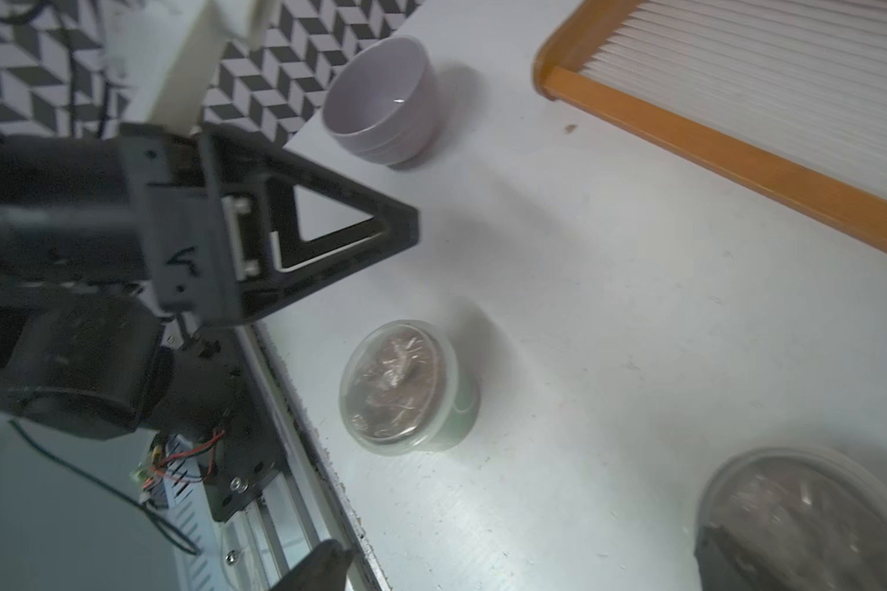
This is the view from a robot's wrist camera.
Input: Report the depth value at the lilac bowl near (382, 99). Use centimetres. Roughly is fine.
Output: The lilac bowl near (382, 99) sits about 41 centimetres away.
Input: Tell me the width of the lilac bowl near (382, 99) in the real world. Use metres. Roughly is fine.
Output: Roughly 0.10 metres.
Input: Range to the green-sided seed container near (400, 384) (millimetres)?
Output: The depth is 239 millimetres.
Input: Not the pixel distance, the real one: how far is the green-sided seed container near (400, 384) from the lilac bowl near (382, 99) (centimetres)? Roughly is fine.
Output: Approximately 32 centimetres.
